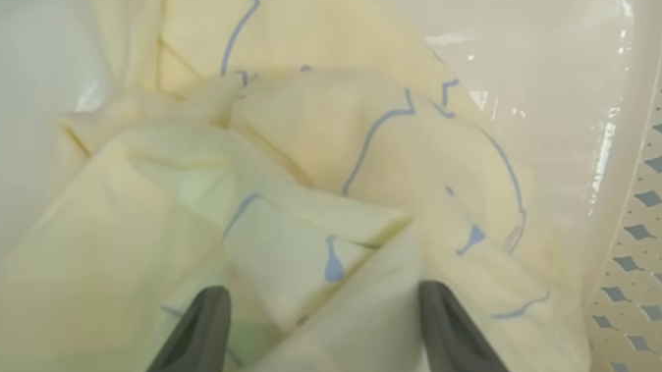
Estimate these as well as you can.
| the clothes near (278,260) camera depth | 10.2 centimeters. |
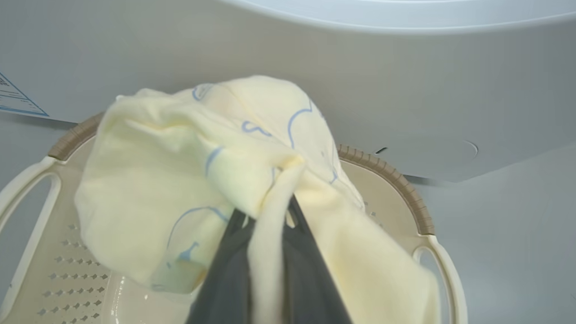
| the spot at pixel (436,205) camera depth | 43.0 centimeters. |
